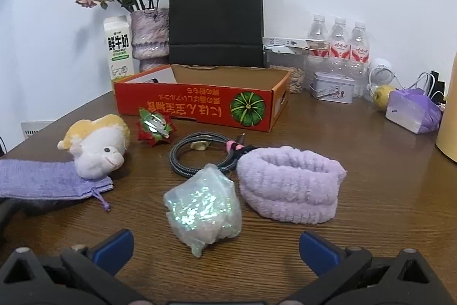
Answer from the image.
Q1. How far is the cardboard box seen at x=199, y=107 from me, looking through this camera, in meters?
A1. 0.437 meters

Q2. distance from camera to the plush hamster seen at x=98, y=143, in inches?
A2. 11.2 inches

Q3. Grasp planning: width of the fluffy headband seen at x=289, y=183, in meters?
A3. 0.093 meters

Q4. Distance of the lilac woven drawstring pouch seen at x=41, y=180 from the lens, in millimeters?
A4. 240 millimeters

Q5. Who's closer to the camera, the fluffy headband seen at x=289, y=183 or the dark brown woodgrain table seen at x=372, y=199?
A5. the fluffy headband

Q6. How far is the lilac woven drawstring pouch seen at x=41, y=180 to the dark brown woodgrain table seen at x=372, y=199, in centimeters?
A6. 37.9 centimeters

